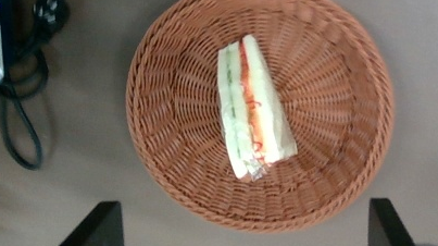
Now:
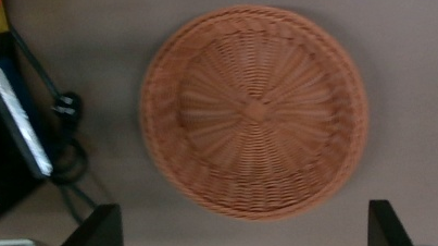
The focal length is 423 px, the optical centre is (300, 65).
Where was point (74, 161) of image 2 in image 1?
[30, 75]
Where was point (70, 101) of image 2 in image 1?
[55, 7]
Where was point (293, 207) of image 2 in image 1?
[259, 223]
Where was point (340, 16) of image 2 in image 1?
[394, 43]
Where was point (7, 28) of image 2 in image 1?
out of view
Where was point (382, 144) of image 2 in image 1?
[375, 191]
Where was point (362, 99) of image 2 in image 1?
[385, 141]
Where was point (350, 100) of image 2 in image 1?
[371, 137]
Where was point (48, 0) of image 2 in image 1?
out of view
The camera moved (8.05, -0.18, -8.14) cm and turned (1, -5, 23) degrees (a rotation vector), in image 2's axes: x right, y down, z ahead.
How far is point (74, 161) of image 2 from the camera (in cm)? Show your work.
Match in image 1: (30, 75)
Lens distortion: small
With the camera's turn undone = (30, 75) rotated by (-1, 5, -23) degrees = (103, 174)
Parallax in x = 103 - 74 = 29 px
Pixels from centre = 103 - 300 = -197 px
Depth = (focal length × move right - pixels from centre × move ahead) / parallax = (423 × 8.05 - (-197) × (-8.14)) / 29 = (3405.15 - 1603.58) / 29 = 1801.57 / 29 = 62.1 cm
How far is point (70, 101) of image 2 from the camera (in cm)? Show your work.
Match in image 1: (55, 7)
Lens distortion: small
With the camera's turn undone = (55, 7) rotated by (-1, 5, -23) degrees = (100, 105)
Parallax in x = 100 - 70 = 30 px
Pixels from centre = 100 - 300 = -200 px
Depth = (focal length × move right - pixels from centre × move ahead) / parallax = (423 × 8.05 - (-200) × (-8.14)) / 30 = (3405.15 - 1628) / 30 = 1777.15 / 30 = 59.2 cm
